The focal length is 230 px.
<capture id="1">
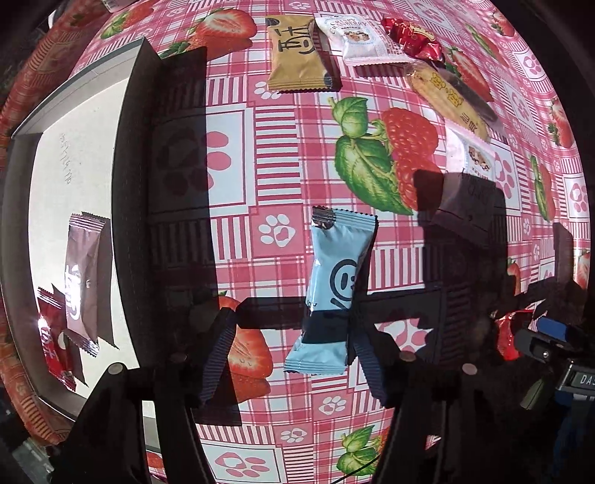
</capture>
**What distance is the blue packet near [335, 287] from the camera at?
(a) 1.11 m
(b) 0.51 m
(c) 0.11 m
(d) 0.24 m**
(c) 0.11 m

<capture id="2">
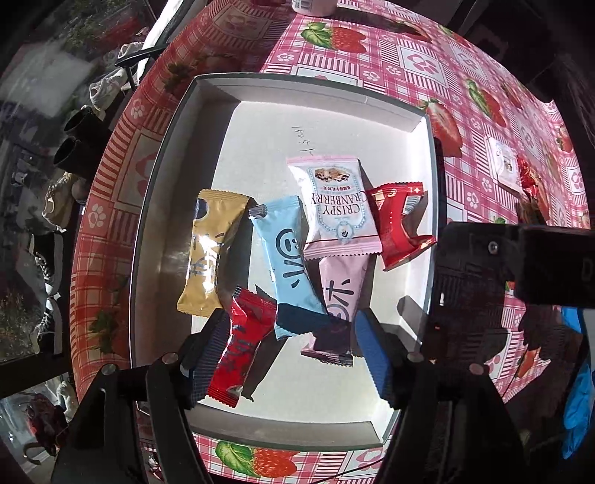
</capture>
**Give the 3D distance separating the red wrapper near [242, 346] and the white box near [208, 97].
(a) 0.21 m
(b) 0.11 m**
(a) 0.21 m

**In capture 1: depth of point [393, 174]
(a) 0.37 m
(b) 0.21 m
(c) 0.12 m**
(c) 0.12 m

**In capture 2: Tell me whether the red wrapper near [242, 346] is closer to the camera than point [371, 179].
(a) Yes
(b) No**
(a) Yes

